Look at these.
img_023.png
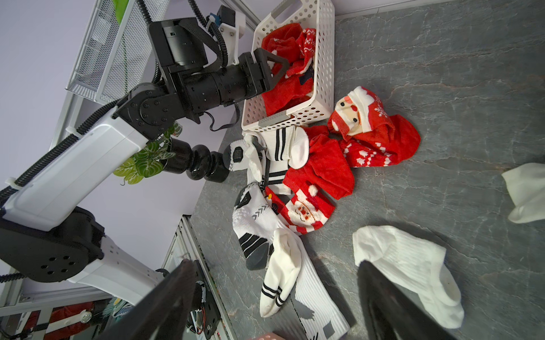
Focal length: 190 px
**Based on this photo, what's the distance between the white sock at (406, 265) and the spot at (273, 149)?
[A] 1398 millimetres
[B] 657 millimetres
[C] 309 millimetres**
[C]

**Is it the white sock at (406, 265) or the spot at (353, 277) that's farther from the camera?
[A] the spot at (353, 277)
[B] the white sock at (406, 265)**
[A]

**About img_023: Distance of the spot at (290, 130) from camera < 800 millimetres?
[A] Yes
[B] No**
[A]

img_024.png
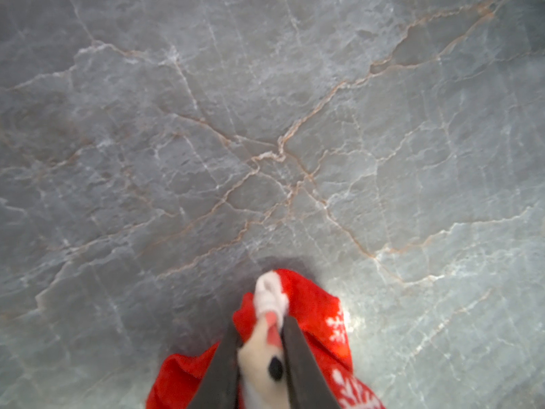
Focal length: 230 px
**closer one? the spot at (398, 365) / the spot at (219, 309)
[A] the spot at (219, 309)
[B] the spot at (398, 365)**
[A]

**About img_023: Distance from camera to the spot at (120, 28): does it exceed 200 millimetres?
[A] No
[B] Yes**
[B]

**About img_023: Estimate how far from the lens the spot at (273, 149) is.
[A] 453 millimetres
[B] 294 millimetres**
[A]

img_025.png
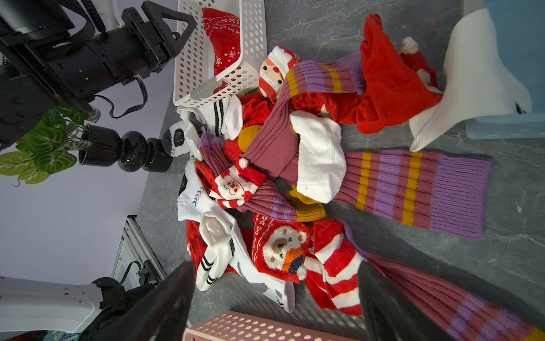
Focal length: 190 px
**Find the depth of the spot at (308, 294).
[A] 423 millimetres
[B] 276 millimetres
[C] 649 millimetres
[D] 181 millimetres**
[B]

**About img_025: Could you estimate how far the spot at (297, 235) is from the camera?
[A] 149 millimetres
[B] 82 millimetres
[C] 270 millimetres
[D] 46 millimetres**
[C]

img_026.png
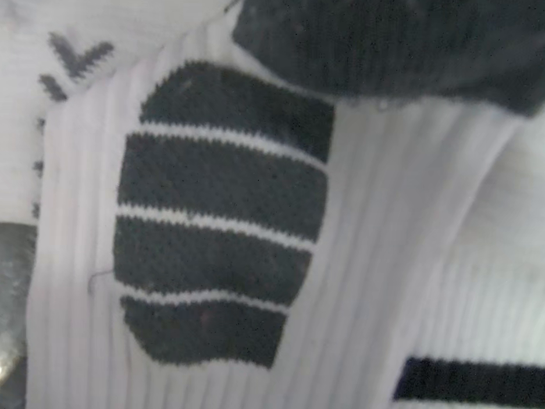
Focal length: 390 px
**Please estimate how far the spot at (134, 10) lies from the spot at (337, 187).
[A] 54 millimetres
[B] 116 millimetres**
[A]

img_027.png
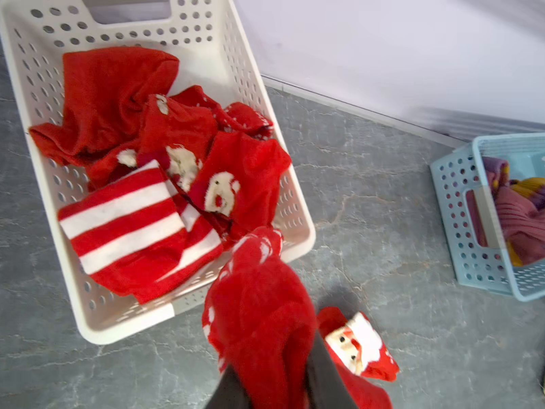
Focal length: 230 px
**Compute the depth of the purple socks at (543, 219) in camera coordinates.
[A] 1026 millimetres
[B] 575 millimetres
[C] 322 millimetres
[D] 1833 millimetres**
[C]

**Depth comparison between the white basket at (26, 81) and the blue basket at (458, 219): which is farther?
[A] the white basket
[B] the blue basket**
[B]

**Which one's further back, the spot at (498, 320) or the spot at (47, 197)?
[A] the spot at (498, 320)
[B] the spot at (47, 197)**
[A]

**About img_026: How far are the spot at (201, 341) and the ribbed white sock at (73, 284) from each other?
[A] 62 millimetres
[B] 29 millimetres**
[B]

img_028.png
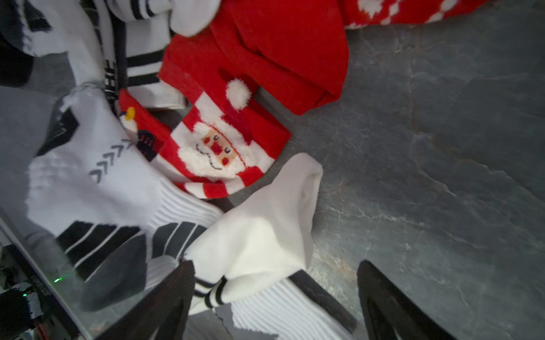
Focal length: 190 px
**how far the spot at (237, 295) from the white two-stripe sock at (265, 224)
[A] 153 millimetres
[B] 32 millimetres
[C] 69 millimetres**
[C]

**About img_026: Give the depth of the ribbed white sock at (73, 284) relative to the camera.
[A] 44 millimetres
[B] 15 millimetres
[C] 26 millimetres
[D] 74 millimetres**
[D]

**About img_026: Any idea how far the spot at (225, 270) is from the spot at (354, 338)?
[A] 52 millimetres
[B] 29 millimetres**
[B]

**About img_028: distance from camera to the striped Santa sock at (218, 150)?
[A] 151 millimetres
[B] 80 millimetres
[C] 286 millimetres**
[A]

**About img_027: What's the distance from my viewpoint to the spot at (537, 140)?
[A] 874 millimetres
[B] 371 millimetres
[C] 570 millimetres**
[B]

